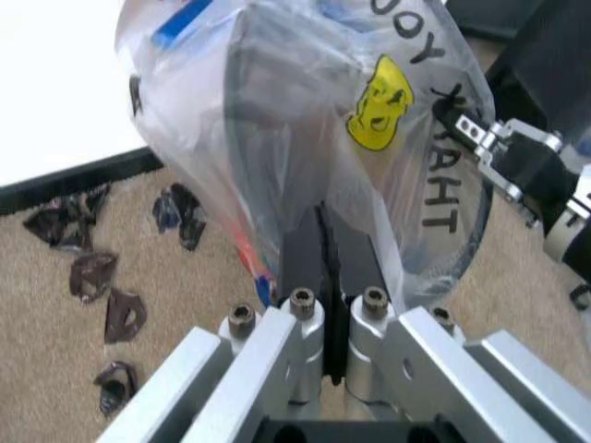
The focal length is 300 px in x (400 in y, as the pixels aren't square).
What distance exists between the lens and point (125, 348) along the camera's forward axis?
47.5 cm

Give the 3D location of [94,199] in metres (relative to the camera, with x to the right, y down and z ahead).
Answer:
(-0.361, -0.035, 0.540)

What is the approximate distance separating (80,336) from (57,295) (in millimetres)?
66

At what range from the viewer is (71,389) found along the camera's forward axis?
17.32 inches

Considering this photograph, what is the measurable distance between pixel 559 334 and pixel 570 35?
18.24 inches

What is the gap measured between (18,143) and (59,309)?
0.196m

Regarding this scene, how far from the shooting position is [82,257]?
0.506 meters

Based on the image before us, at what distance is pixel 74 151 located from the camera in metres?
0.483

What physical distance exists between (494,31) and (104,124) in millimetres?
1078

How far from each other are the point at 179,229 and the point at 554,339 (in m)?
0.801

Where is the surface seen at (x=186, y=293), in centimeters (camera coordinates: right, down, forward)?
(-19.0, 9.0, 52.8)

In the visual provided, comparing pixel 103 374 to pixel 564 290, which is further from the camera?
pixel 564 290

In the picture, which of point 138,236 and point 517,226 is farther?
point 517,226

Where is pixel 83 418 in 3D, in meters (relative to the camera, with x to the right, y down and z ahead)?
(-0.304, 0.208, 0.431)

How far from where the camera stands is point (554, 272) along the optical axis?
0.716 meters

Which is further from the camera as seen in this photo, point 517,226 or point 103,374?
point 517,226

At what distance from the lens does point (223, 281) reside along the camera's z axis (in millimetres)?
551

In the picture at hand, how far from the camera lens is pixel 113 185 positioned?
21.96 inches

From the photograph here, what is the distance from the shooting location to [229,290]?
546mm

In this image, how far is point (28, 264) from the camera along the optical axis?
486 mm

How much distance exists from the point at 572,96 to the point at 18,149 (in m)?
0.994
